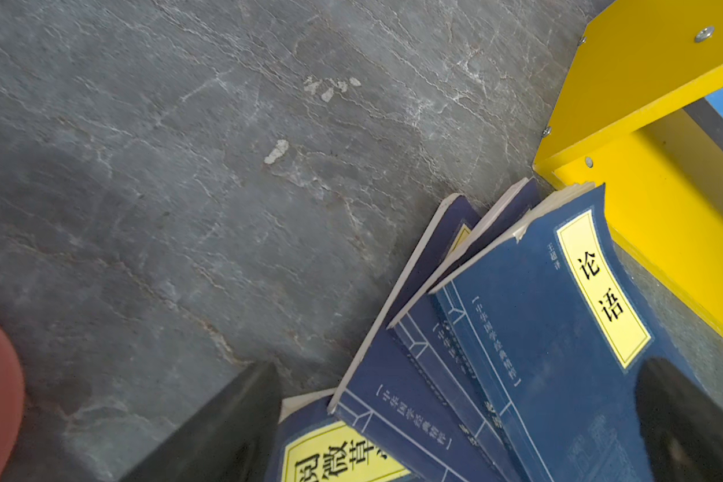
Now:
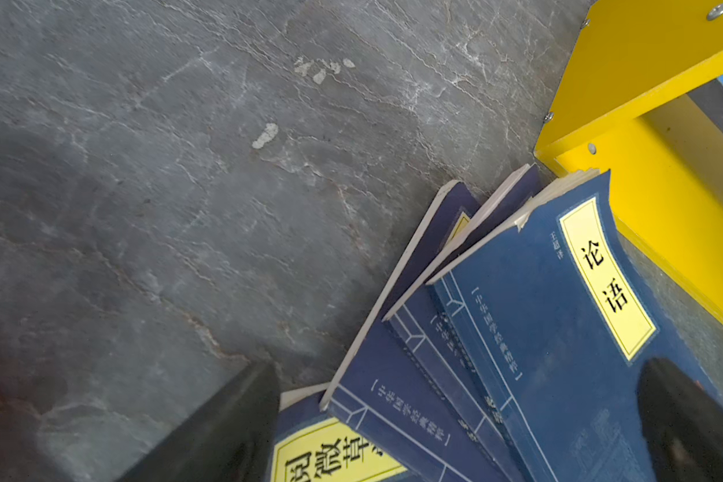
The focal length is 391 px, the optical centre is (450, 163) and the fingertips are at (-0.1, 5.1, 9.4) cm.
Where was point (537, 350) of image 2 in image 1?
[535, 358]
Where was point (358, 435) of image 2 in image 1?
[363, 439]
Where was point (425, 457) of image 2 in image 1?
[428, 460]
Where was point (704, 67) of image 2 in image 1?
[693, 87]
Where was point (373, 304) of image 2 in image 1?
[378, 312]
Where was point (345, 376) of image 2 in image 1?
[351, 381]
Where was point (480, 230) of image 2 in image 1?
[480, 242]
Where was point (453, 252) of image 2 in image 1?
[454, 262]
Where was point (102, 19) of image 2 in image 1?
[126, 43]
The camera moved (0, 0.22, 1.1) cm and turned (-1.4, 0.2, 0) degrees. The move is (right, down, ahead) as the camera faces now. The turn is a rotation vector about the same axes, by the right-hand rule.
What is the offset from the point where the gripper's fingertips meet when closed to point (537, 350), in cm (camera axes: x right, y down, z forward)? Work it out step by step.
Match in image 1: (535, 358)
Lens distortion: small
Without the rotation = (535, 358) rotated by (1.4, -0.2, 0) degrees = (533, 346)
Parallax in x = 533 - 537 = -4 px, too small to triangulate
Estimated depth ≈ 20.9 cm
Right of the camera ≈ 4.6 cm
Down from the camera ≈ 9.4 cm
Offset = (right, down, depth) - fingertips = (4.6, 9.4, 20.9) - (-0.1, 5.1, 9.4) = (4.7, 4.3, 11.5) cm
Between the fingers? no
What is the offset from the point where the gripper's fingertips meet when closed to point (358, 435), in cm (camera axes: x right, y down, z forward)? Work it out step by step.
Match in image 1: (363, 439)
Lens distortion: small, but non-square pixels can throw off triangulation
Estimated depth ≈ 17.8 cm
Right of the camera ≈ -4.2 cm
Down from the camera ≈ 11.6 cm
Offset = (right, down, depth) - fingertips = (-4.2, 11.6, 17.8) - (-0.1, 5.1, 9.4) = (-4.1, 6.5, 8.4) cm
Between the fingers? no
